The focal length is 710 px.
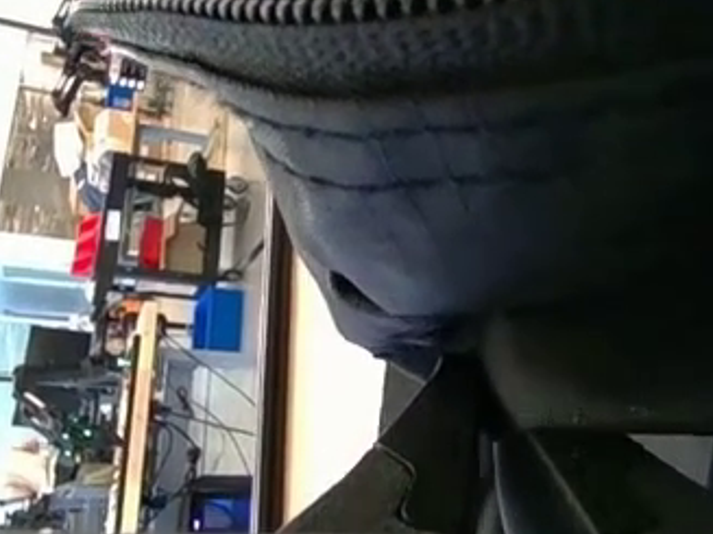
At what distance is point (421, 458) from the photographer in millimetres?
70

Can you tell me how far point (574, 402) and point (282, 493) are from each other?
0.532 m

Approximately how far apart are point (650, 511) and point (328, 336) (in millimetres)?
473

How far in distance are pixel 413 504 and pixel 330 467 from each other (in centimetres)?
45.0

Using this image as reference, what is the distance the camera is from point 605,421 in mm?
87

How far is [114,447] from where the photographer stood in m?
2.759

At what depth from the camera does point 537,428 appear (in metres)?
0.078

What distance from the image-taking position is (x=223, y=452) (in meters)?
3.012

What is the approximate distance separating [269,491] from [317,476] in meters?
0.087

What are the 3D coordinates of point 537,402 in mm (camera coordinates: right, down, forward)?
(22, 16, 84)

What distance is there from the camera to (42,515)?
2.906 metres

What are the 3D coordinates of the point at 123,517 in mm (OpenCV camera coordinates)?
(-760, 825, 2392)

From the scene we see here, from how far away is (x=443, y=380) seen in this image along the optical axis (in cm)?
9.3

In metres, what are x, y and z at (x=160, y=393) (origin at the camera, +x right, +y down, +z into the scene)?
(-0.735, 0.480, 2.752)

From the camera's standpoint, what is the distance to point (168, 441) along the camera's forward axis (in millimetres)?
2752

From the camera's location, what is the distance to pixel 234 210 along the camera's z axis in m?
4.557

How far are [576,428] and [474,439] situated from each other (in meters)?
0.012
